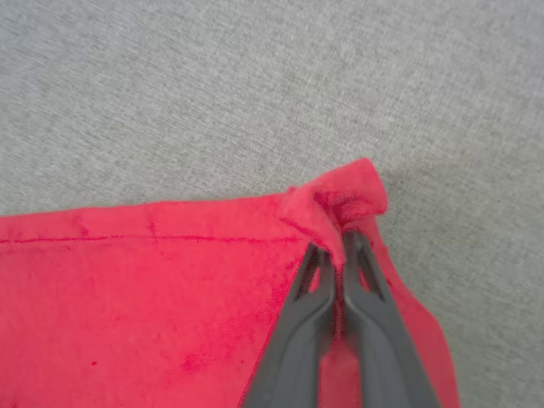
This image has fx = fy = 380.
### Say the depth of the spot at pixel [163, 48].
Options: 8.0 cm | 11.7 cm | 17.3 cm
17.3 cm

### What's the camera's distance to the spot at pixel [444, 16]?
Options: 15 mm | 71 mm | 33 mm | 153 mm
153 mm

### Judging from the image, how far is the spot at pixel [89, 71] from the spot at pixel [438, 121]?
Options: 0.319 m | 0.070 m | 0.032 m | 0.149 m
0.149 m

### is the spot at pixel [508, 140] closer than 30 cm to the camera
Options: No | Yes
Yes

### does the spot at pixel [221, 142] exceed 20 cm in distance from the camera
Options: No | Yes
No

